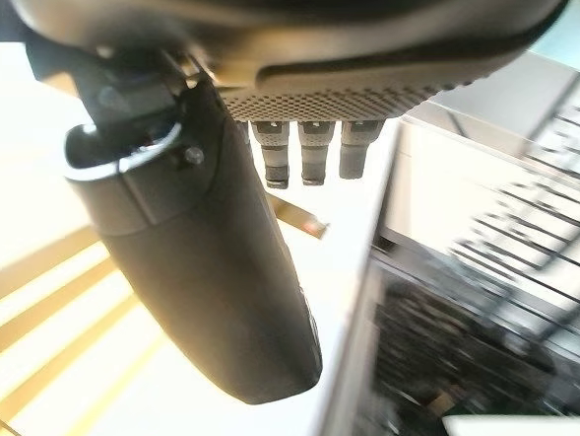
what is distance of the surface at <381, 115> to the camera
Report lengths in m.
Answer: 0.078 metres
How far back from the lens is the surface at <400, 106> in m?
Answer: 0.072 metres
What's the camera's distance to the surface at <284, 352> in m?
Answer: 0.078 metres
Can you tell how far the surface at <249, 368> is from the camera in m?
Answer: 0.077 metres
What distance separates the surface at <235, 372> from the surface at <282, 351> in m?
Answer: 0.013 metres
